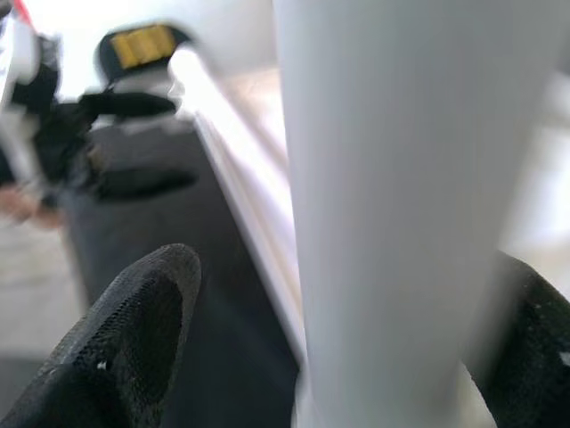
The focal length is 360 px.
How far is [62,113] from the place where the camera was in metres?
0.23

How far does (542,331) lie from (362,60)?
5.6 centimetres

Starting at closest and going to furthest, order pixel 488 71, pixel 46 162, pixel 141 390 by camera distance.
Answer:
1. pixel 488 71
2. pixel 141 390
3. pixel 46 162

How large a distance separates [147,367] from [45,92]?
0.22 m

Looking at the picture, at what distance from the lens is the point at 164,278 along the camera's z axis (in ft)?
0.25

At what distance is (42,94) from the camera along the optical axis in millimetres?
220

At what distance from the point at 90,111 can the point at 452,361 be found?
0.28 meters

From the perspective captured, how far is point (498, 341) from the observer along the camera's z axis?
2.78 inches

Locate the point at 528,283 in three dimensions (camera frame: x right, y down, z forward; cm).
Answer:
(4.9, 1.5, 7.3)

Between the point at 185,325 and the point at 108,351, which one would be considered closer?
the point at 108,351

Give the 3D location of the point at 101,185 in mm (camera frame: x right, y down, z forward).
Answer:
(-134, -19, 262)

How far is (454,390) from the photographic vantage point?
7.3 centimetres

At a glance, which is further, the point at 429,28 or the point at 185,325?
the point at 185,325

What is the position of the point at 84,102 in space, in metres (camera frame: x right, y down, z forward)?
(-0.140, -0.076, 0.249)

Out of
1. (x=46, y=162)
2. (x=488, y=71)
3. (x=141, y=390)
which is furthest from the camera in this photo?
(x=46, y=162)

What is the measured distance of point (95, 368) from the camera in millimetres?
57

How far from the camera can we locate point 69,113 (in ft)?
0.76

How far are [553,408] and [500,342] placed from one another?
0.01 m

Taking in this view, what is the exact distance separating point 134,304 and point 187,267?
0.82 inches

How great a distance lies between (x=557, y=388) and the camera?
6.0 cm

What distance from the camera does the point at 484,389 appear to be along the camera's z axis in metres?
0.07

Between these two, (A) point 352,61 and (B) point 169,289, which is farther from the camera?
(B) point 169,289
